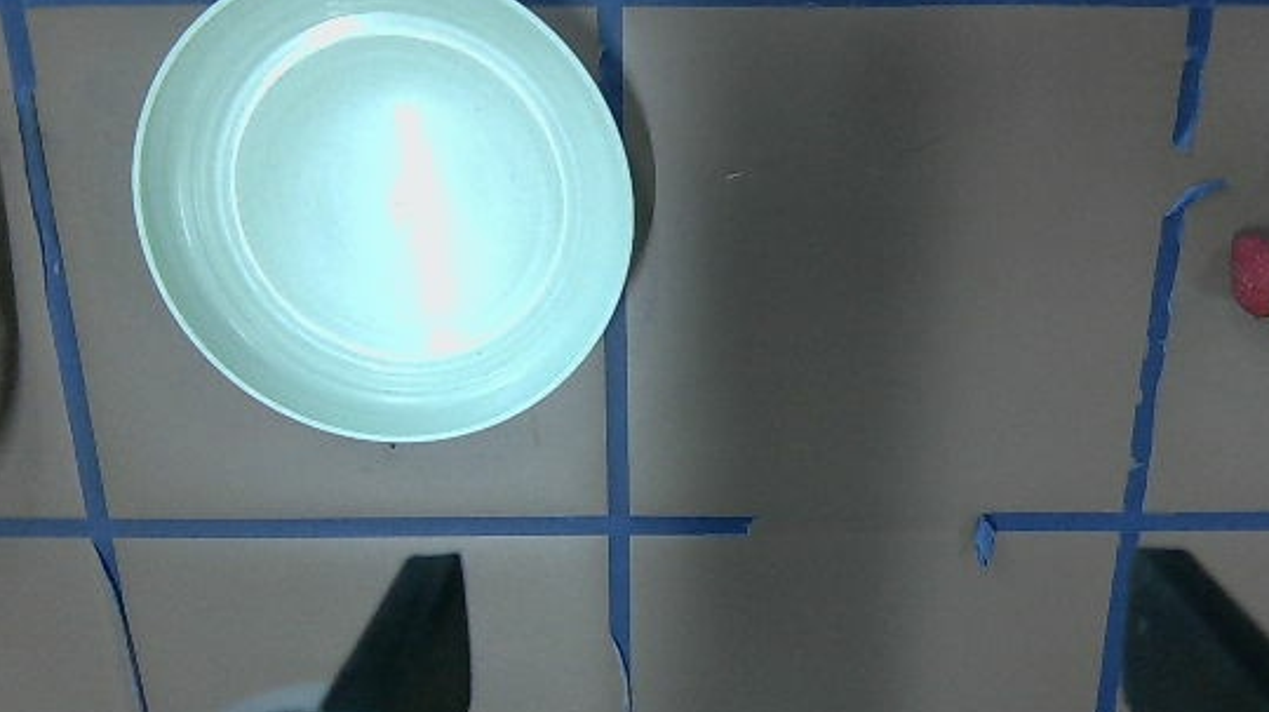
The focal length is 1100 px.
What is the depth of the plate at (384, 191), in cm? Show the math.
Physical span ≈ 19.6 cm
Edge pixels: (135, 197), (630, 197)
Span in pixels = 630 − 135 = 495 px
Depth = focal length × physical span / span in pixels = 1100 × 19.6 / 495 = 43.6 cm
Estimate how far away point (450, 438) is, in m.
0.494
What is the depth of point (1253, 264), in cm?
45.8
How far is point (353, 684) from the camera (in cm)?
11.2
